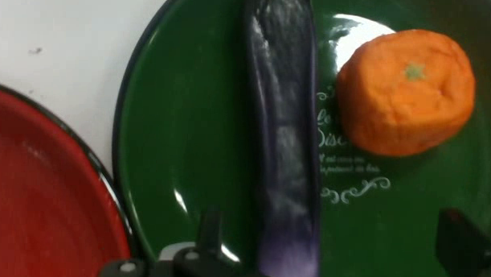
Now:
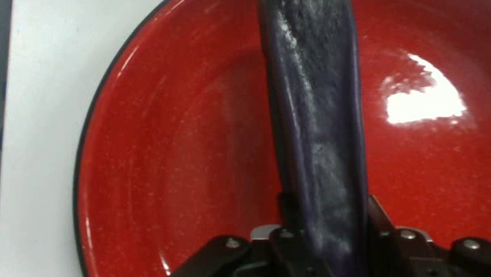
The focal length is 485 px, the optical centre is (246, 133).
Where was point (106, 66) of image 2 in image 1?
out of view
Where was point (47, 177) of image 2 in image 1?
out of view
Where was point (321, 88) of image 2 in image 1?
moved
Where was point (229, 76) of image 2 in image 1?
out of view
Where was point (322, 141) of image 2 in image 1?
moved
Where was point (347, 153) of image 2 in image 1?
moved
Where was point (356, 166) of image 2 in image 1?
moved
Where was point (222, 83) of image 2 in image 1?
out of view
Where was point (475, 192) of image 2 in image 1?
out of view
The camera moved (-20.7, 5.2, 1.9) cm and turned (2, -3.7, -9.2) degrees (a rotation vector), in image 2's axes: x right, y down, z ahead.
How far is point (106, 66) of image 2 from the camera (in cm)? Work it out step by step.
Match in image 1: out of view, so can't triangulate
Estimated depth ≈ 27.6 cm
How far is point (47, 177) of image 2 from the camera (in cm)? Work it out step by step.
Match in image 1: out of view, so can't triangulate
Estimated depth ≈ 26.5 cm
